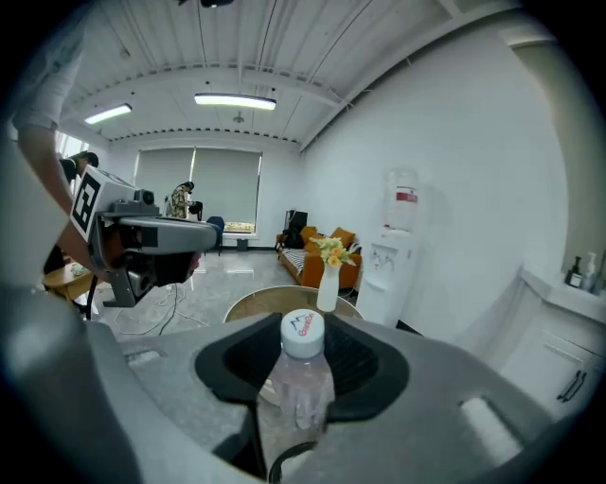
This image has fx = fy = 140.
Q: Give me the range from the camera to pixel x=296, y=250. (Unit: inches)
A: 92.1 inches.
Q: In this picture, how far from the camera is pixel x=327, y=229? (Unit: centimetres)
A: 235.3 centimetres.
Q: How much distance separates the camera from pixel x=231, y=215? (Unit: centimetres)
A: 339.2 centimetres.
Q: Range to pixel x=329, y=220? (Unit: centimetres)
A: 230.9 centimetres.
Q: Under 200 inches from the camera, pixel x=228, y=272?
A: Yes.
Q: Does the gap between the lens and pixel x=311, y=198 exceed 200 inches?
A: No.
